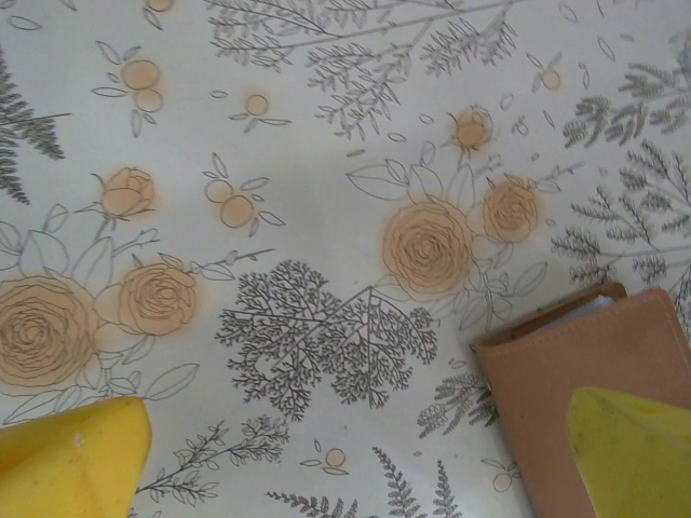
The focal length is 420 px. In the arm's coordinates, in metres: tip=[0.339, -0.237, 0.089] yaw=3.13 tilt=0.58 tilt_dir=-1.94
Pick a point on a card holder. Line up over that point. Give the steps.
Card holder: pixel (629, 345)
Spot straight below the gripper: (315, 365)
Offset right in the image ~ 0.116 m
Offset up in the image ~ 0.005 m
Image right, in the arm's axes = (cos(yaw), sin(yaw)) = (cos(3.13), sin(3.13)) = (-1.000, 0.012)
Image up, in the arm's axes = (-sin(yaw), cos(yaw)) = (-0.012, -1.000)
Move = offset right * image right + offset up * image up = 0.116 * (-1.000, 0.012) + 0.005 * (-0.012, -1.000) = (-0.116, -0.004) m
Goal = tip + move = (0.339, -0.237) + (-0.116, -0.004) = (0.223, -0.241) m
Distance to move = sqrt((-0.116)**2 + (-0.004)**2) = 0.116 m
Lined up already (within 0.02 m)? 0.116 >= 0.02, so no
